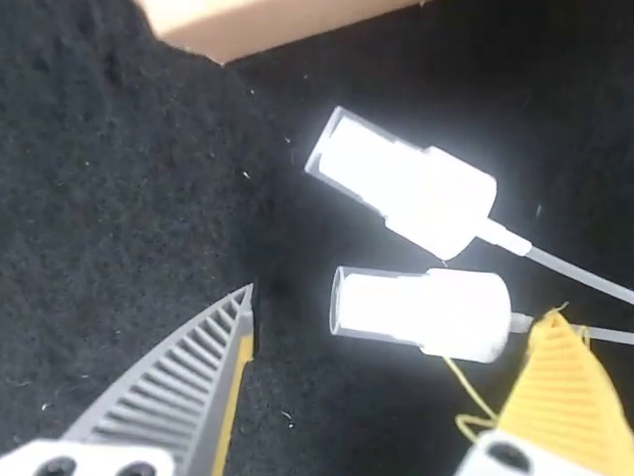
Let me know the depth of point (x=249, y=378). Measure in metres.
0.134 m
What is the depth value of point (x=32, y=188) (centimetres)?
12.6 cm
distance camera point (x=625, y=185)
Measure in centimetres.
12.5 cm
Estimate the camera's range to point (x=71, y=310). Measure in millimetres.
131 mm
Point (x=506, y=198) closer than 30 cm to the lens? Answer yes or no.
yes
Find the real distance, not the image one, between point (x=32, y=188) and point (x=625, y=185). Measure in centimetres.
15.9 cm
